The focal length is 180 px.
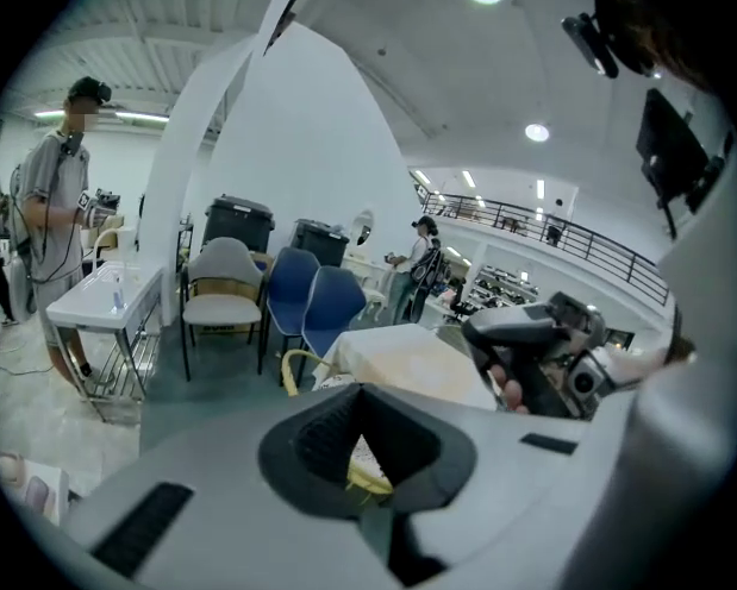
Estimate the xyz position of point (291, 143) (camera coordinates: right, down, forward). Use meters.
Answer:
(-0.930, -1.877, 1.703)

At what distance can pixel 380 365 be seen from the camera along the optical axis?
0.582 m

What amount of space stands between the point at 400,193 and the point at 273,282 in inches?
118.74

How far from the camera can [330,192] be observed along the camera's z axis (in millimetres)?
2292

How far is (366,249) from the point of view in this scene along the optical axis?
3.069 metres

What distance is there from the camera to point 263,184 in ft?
5.632

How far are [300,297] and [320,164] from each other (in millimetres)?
1929

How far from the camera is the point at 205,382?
29.68 inches

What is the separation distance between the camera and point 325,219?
2402 millimetres

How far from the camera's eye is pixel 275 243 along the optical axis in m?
2.023

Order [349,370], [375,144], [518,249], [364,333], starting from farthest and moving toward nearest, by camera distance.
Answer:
[518,249] > [375,144] > [364,333] > [349,370]

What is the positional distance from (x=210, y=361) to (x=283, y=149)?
7.718ft

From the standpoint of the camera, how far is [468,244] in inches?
183.54

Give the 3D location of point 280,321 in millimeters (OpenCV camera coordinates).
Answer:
(-532, 162, 1008)

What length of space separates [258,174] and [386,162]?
2.089 metres

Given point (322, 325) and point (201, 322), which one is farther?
point (322, 325)

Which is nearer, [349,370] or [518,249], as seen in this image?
[349,370]

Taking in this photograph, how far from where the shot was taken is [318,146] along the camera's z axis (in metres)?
1.919

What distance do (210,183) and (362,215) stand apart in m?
2.212

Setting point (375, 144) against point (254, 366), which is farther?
point (375, 144)

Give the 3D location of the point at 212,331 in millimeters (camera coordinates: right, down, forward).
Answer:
(-1263, 295, 1154)

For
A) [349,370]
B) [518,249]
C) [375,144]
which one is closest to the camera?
[349,370]

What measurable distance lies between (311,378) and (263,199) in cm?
201.4
